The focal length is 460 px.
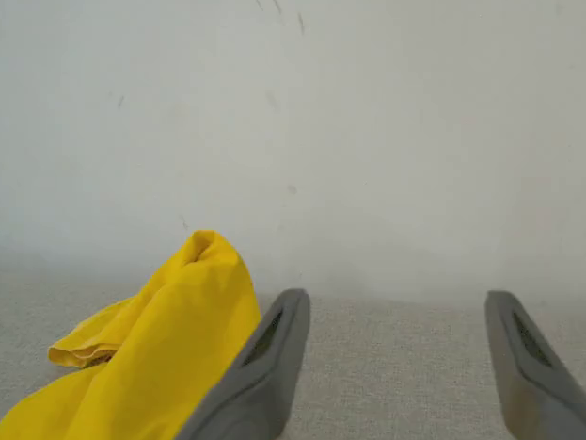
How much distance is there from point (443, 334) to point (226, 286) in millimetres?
160

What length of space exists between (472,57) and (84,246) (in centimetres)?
46.0

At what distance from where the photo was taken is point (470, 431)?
0.252 m

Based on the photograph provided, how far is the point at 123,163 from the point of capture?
0.493 metres

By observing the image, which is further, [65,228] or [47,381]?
[65,228]

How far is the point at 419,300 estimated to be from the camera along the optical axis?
0.467 meters

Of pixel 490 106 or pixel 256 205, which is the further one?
pixel 256 205

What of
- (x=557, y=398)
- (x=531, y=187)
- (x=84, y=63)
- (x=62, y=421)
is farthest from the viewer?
(x=84, y=63)

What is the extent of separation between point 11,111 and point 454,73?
41.4cm

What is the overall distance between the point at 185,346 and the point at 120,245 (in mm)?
316

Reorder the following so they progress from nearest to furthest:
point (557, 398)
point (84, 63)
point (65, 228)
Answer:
point (557, 398)
point (84, 63)
point (65, 228)

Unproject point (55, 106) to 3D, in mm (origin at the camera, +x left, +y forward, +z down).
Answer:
(213, 482, -103)

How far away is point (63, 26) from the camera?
0.434m

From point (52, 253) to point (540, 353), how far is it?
606 mm

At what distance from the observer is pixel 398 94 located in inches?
14.45

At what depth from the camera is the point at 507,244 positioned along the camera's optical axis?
40.2 cm

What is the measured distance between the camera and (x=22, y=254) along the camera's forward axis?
24.18 inches

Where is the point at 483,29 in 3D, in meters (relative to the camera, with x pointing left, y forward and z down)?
(-0.136, 0.322, -0.139)

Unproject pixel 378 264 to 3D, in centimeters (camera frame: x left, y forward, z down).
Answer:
(-8.4, 46.0, 4.5)

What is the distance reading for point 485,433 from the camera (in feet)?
0.813

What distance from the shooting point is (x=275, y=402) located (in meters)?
0.083

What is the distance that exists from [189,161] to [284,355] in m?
0.398
